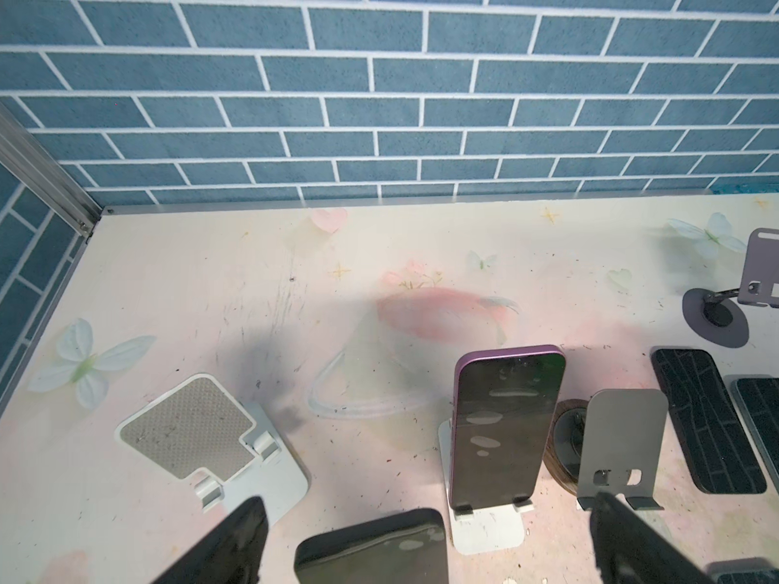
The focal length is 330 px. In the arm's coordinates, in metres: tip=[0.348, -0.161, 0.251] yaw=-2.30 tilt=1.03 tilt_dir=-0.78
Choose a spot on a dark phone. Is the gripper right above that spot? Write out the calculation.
Dark phone: at (373, 549)
Where the gripper would land: (415, 512)
Error right in the image ≈ -0.019 m
Error up in the image ≈ -0.013 m
Image right, in the arm's axes = (cos(yaw), sin(yaw)) = (cos(-2.30), sin(-2.30)) = (-0.666, -0.746)
Image up, in the arm's axes = (-sin(yaw), cos(yaw)) = (0.746, -0.666)
Move = error right × image right + error up × image up = -0.019 × (-0.666, -0.746) + (-0.013) × (0.746, -0.666) = (0.003, 0.023) m
Goal = tip + move = (0.348, -0.161) + (0.003, 0.023) = (0.351, -0.138) m
Length of the move = √(0.003² + 0.023²) = 0.023 m
Lined up (within 0.02 m)? 0.023 ≥ 0.02, so no
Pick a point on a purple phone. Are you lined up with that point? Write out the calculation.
Purple phone: at (505, 429)
Where the gripper would land: (415, 512)
Error right in the image ≈ 0.064 m
Error up in the image ≈ 0.049 m
Image right, in the arm's axes = (cos(yaw), sin(yaw)) = (cos(-2.30), sin(-2.30)) = (-0.666, -0.746)
Image up, in the arm's axes = (-sin(yaw), cos(yaw)) = (0.746, -0.666)
Move = error right × image right + error up × image up = 0.064 × (-0.666, -0.746) + 0.049 × (0.746, -0.666) = (-0.006, -0.080) m
Goal = tip + move = (0.348, -0.161) + (-0.006, -0.080) = (0.342, -0.241) m
Length of the move = √((-0.006)² + (-0.080)²) = 0.080 m
Lined up (within 0.02 m)? 0.080 ≥ 0.02, so no
